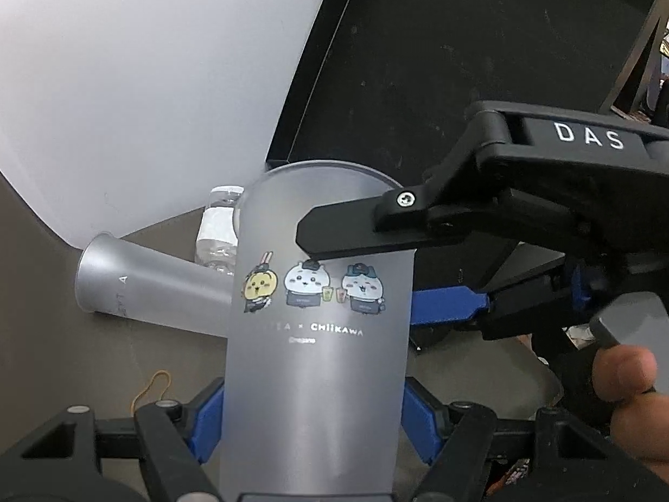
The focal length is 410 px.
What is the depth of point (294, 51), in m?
0.41
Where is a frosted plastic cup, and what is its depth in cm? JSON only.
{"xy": [319, 334], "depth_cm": 11.3}
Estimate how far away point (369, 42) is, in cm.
36.2
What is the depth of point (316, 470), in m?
0.11
